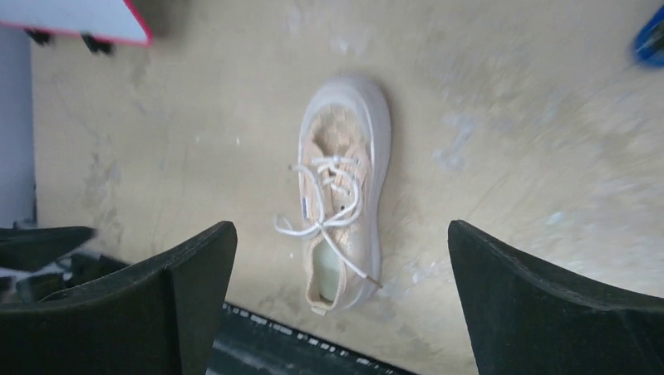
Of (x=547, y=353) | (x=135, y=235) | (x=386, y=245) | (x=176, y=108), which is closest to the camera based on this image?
(x=547, y=353)

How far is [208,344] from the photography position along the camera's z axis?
121mm

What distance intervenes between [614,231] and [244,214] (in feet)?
1.344

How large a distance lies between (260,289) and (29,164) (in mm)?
595

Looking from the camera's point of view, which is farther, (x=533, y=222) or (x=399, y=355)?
(x=399, y=355)

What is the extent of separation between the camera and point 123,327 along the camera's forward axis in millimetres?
75

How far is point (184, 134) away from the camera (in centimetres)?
51.9

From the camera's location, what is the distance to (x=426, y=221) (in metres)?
0.382

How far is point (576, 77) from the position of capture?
1.013ft

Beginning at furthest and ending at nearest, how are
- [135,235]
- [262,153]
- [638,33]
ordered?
[135,235], [262,153], [638,33]

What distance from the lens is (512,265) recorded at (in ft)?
0.305

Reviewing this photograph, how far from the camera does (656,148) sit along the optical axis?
0.289 metres

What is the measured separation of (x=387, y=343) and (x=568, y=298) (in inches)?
15.17

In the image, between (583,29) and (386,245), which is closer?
(583,29)

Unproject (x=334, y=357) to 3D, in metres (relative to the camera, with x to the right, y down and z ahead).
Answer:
(0.003, 0.214, 0.448)

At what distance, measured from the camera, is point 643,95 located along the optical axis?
11.39 inches

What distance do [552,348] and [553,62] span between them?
321mm

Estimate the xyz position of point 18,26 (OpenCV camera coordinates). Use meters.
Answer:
(-0.533, -0.275, 0.631)

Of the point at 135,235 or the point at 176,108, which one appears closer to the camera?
the point at 176,108

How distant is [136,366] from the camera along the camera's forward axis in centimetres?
8.0

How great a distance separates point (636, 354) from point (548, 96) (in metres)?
0.324

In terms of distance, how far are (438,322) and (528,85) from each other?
0.259 metres

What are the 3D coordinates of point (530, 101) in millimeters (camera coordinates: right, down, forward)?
(184, -80, 326)
